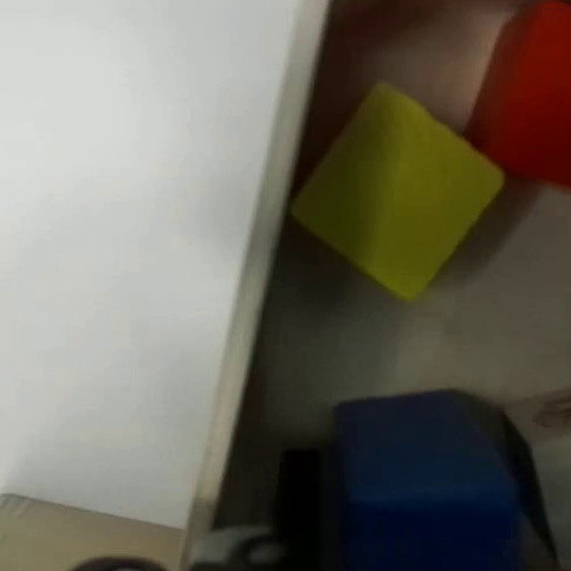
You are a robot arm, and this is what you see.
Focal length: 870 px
### To tow the yellow block located at x=401, y=193 toward the nearer side edge of the picture, do you pull it left?
A: no B: yes
A

### Pushing the yellow block located at x=401, y=193 from its right side in the image, would it travel toward the middle or the edge of the photo?
A: the middle B: the edge
A

